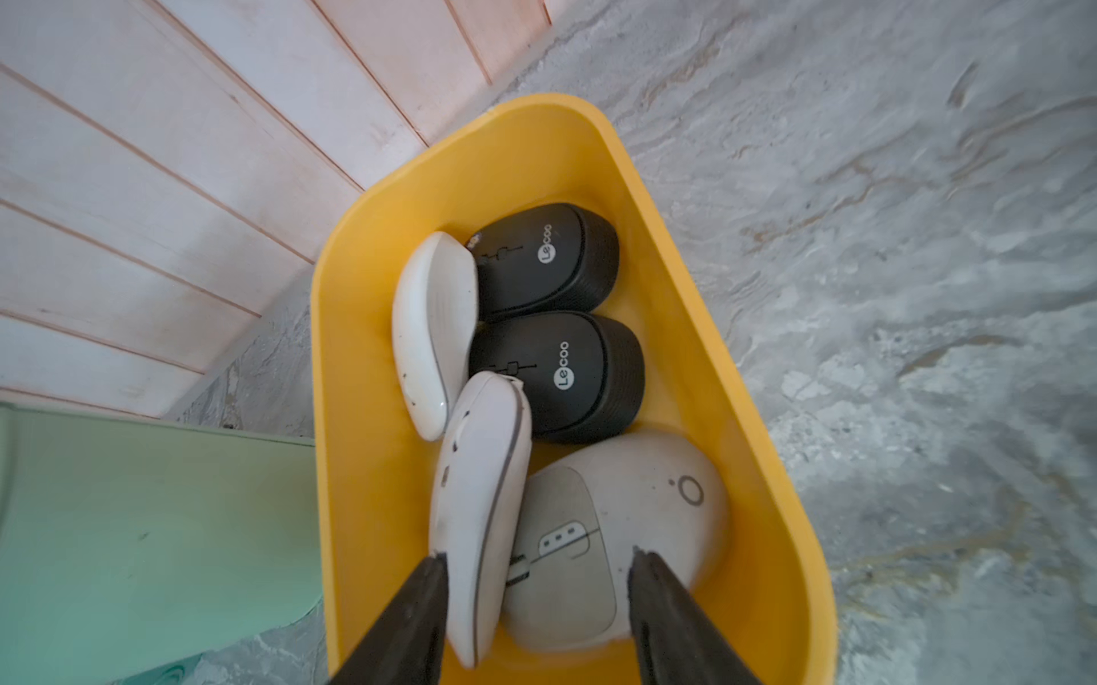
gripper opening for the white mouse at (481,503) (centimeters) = 3.1
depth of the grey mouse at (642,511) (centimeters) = 13.3
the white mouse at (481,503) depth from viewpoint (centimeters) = 12.6
